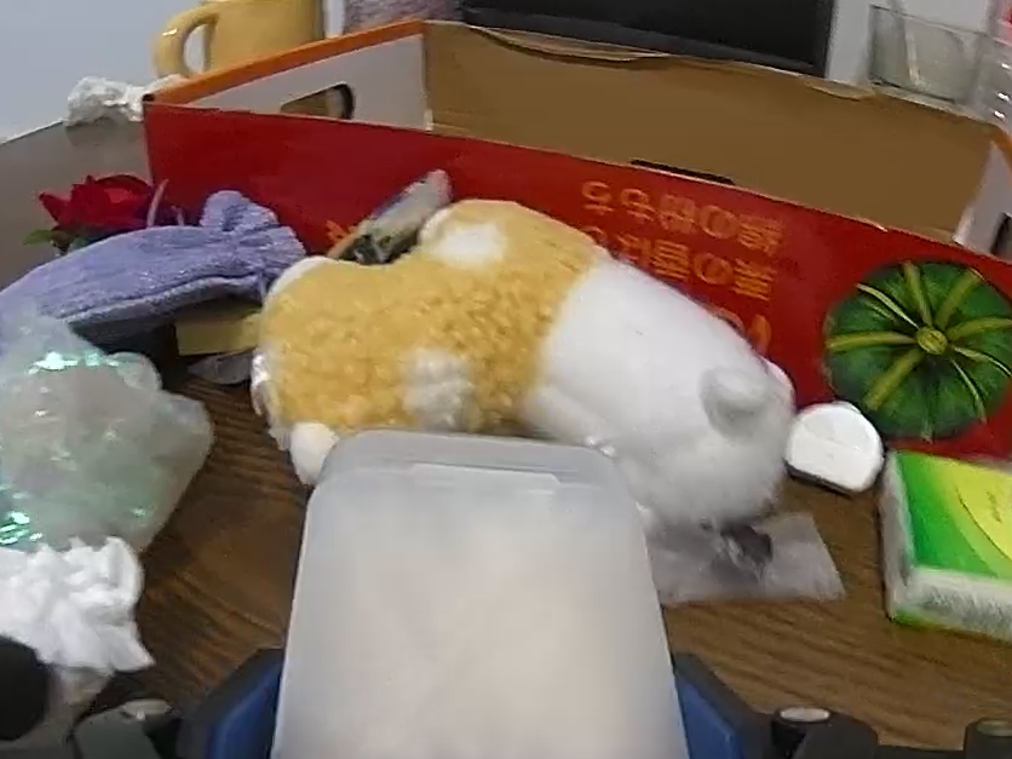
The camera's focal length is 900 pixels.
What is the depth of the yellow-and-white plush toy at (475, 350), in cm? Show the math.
Real size ≈ 12.9 cm
Edges: (261, 324), (790, 390)
Size in pixels = sqrt((790 - 261)^2 + (390 - 324)^2) = 533 px
Distance = focal length * real size / size in pixels = 900 * 12.9 / 533 = 21.8 cm
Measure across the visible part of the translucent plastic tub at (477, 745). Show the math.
Real size ≈ 5.2 cm
Edges: (285, 663), (673, 688)
Size in pixels = sqrt((673 - 285)^2 + (688 - 663)^2) = 389 px
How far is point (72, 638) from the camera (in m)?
0.144
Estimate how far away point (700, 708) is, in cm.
11.1
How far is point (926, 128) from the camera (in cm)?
39.2
